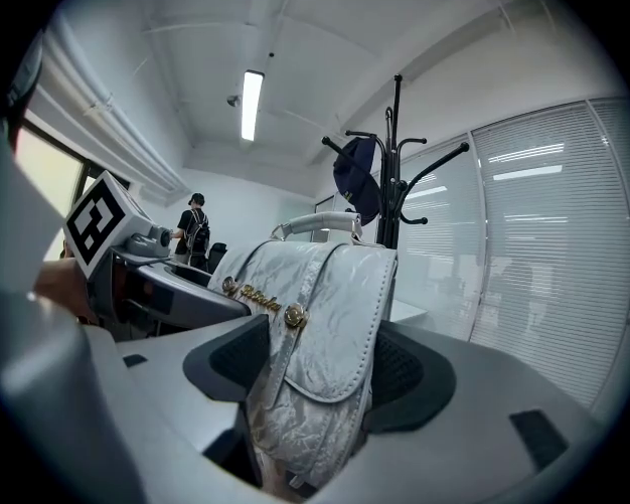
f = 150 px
Question: distance from camera to the surface at <238, 152>?
Answer: 274 centimetres

Question: Estimate the distance from the camera to the surface at <447, 214>.
Answer: 100 centimetres

Question: If I'm looking through this camera, how far away is the surface at <328, 208>?
Answer: 297 centimetres

Question: How far is it from the surface at <191, 142> over to the surface at <318, 146>?
Answer: 276 centimetres

Question: How far apart, point to point, are the surface at <447, 214> and the surface at <333, 122>?
Answer: 239 centimetres

Question: The surface at <191, 142> and the surface at <376, 209>: which is further from the camera?
Answer: the surface at <191, 142>

Question: camera to the surface at <333, 122> distance pls
Answer: 214 centimetres

